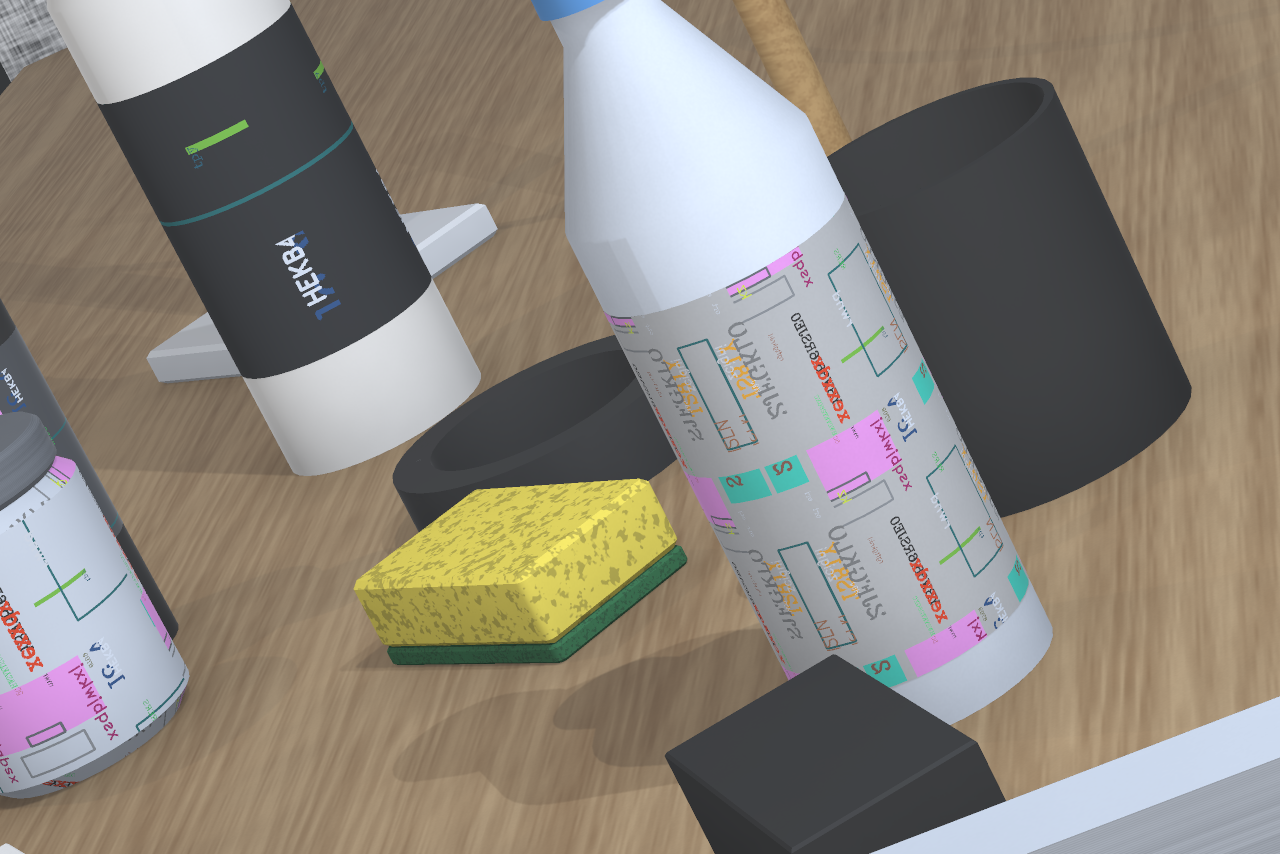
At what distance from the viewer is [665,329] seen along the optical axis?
1050 mm

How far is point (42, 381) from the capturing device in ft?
4.667

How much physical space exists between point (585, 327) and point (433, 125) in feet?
1.459

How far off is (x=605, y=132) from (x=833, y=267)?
0.064 m

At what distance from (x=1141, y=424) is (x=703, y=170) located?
0.203m

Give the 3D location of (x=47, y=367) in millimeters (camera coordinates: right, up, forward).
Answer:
(-257, 26, 1896)

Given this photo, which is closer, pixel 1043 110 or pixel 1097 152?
pixel 1043 110

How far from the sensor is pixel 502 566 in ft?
4.111

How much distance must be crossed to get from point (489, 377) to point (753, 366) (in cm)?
51.6

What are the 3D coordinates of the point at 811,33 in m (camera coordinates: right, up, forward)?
(0.071, 0.163, 1.810)

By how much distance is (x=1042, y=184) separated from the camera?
117.0cm

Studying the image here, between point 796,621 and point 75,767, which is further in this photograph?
point 75,767

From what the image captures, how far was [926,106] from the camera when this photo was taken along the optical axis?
1235 millimetres

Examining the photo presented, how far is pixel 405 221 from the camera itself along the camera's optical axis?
1768 millimetres

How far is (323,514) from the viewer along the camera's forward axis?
1.495 meters

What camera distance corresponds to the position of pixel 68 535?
133.7 centimetres

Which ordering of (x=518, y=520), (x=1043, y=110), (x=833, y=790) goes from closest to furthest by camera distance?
(x=833, y=790) → (x=1043, y=110) → (x=518, y=520)
